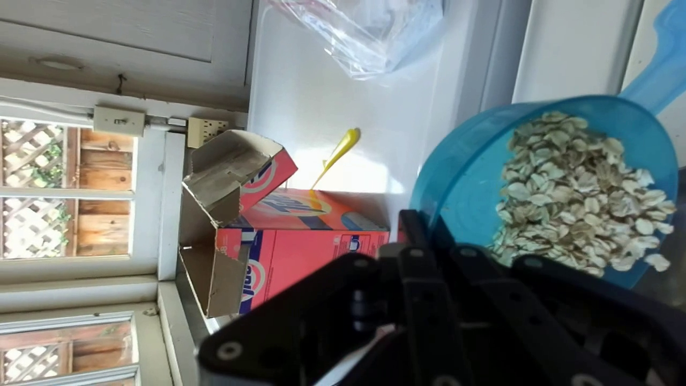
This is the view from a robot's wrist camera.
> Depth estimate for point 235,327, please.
9 centimetres.
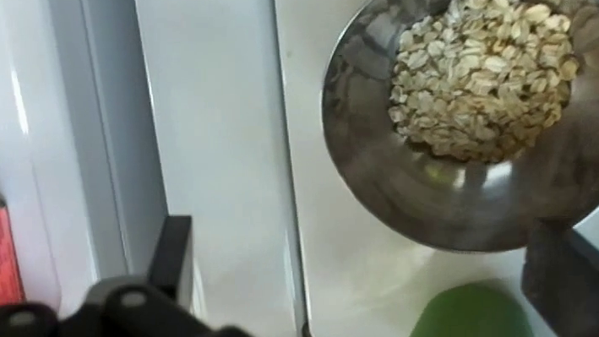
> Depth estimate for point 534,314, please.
34 centimetres.
